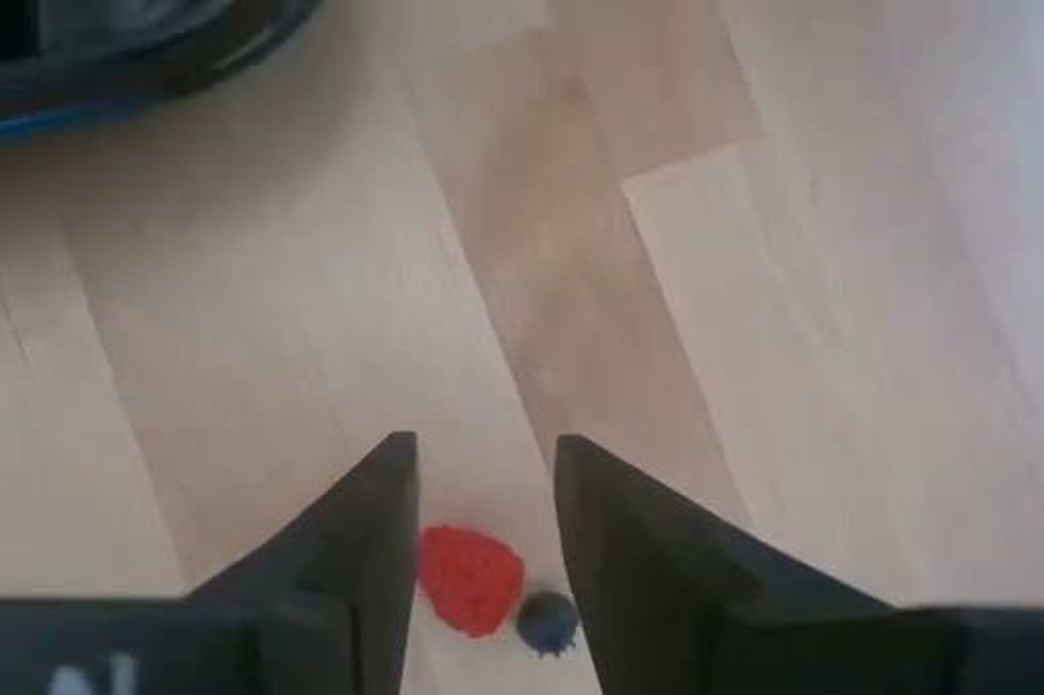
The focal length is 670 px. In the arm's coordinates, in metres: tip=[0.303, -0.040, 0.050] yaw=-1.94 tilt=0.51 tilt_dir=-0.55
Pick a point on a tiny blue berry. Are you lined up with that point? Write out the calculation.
Tiny blue berry: pixel (545, 621)
Going straight down, the gripper lands at: (444, 479)
Gap right in the image ≈ 0.024 m
Gap up in the image ≈ -0.035 m
Image right, in the arm's axes = (cos(yaw), sin(yaw)) = (cos(-1.94), sin(-1.94)) = (-0.361, -0.933)
Image up, in the arm's axes = (-sin(yaw), cos(yaw)) = (0.933, -0.361)
Move = gap right × image right + gap up × image up = 0.024 × (-0.361, -0.933) + (-0.035) × (0.933, -0.361) = (-0.041, -0.010) m
Target = tip + move = (0.303, -0.040) + (-0.041, -0.010) = (0.262, -0.050) m
Length of the move = √((-0.041)² + (-0.010)²) = 0.042 m
Lined up (within 0.02 m)? 0.042 ≥ 0.02, so no
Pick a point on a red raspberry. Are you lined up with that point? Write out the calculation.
Red raspberry: pixel (469, 578)
Going straight down, the gripper lands at: (444, 479)
Gap right in the image ≈ 0.004 m
Gap up in the image ≈ -0.023 m
Image right, in the arm's axes = (cos(yaw), sin(yaw)) = (cos(-1.94), sin(-1.94)) = (-0.361, -0.933)
Image up, in the arm's axes = (-sin(yaw), cos(yaw)) = (0.933, -0.361)
Move = gap right × image right + gap up × image up = 0.004 × (-0.361, -0.933) + (-0.023) × (0.933, -0.361) = (-0.023, 0.005) m
Target = tip + move = (0.303, -0.040) + (-0.023, 0.005) = (0.280, -0.035) m
Length of the move = √((-0.023)² + 0.005²) = 0.024 m
Lined up (within 0.02 m)? 0.024 ≥ 0.02, so no
